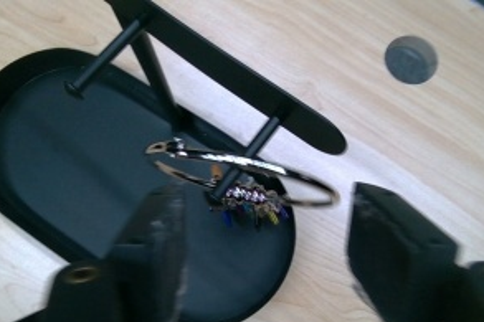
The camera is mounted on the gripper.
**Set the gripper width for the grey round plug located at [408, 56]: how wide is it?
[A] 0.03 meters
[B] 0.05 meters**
B

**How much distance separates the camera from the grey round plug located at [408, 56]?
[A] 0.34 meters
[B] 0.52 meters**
A

